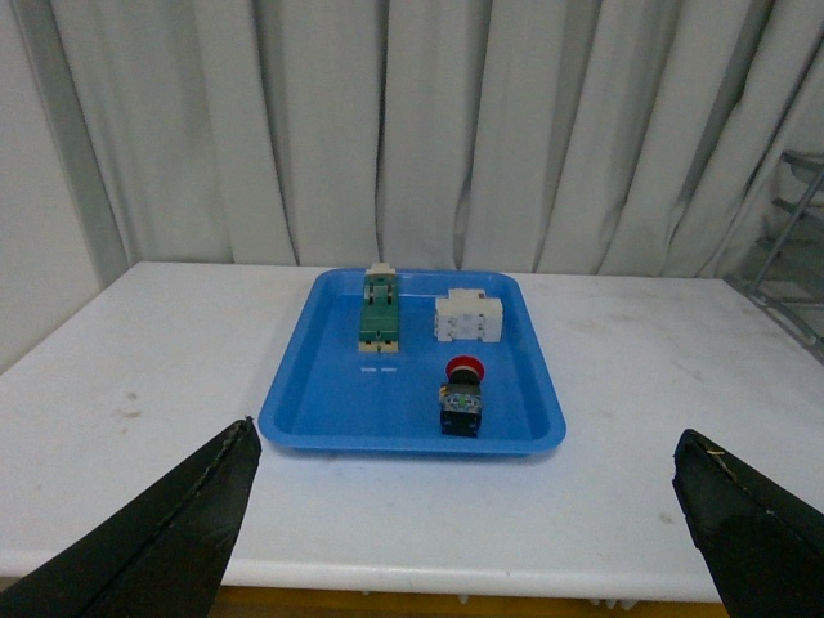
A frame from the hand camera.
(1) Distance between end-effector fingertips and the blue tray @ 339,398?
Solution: approx. 414 mm
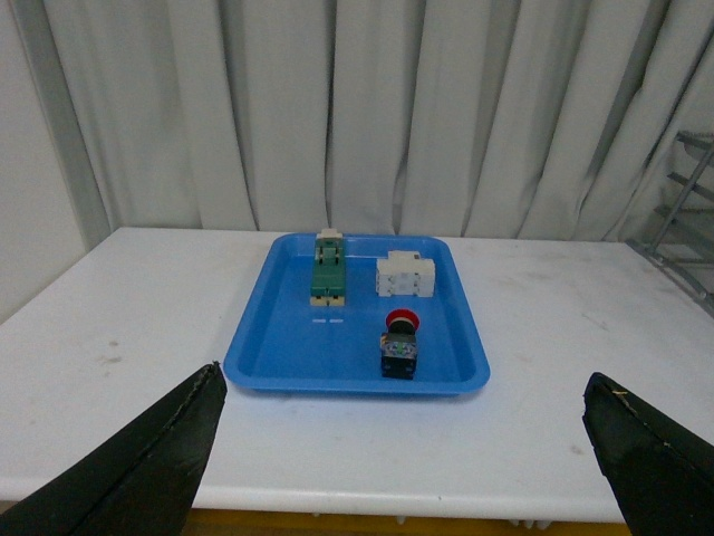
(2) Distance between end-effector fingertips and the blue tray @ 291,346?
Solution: approx. 416 mm
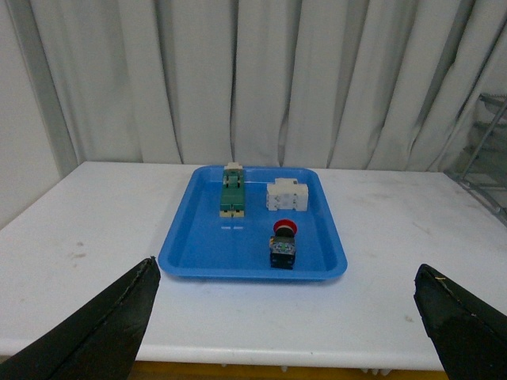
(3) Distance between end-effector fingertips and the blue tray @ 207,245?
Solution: approx. 416 mm
